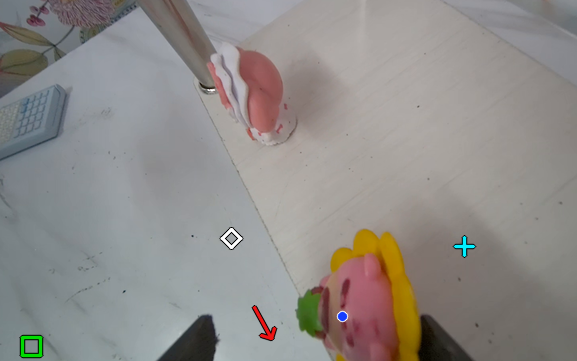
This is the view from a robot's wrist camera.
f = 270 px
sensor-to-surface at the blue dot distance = 0.09 metres
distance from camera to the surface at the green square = 0.27 metres
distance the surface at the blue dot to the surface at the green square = 0.32 metres
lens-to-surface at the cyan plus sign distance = 0.13 metres
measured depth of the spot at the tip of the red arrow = 0.20 metres
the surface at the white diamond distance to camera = 0.25 metres
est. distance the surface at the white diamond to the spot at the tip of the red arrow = 0.08 metres
